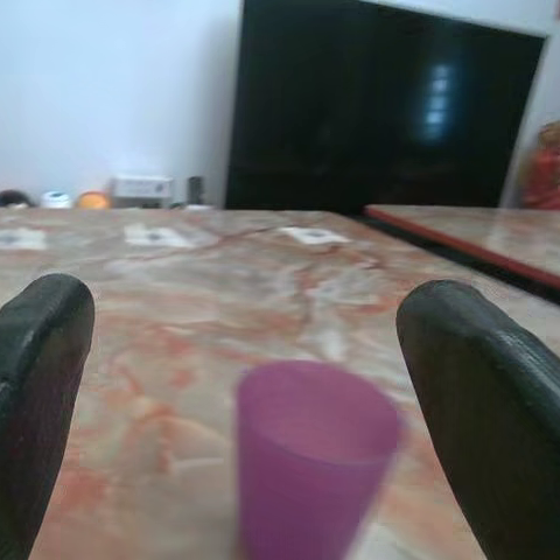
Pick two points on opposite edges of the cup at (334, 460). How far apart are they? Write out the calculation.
Physical span ≈ 6.0 cm
Endpoints: (238, 460), (391, 460)
Span in the image = 391 − 238 = 153 px
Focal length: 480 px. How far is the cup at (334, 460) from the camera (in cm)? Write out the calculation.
Distance from the camera = focal length × physical span ÷ span in the image = 480 × 6.0 ÷ 153 = 18.8 cm
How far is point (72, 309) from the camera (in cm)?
8.9
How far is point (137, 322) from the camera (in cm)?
44.9
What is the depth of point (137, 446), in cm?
28.7
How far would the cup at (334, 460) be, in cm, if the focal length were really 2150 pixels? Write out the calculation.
Distance from the camera = focal length × physical span ÷ span in the image = 2150 × 6.0 ÷ 153 = 84.3 cm
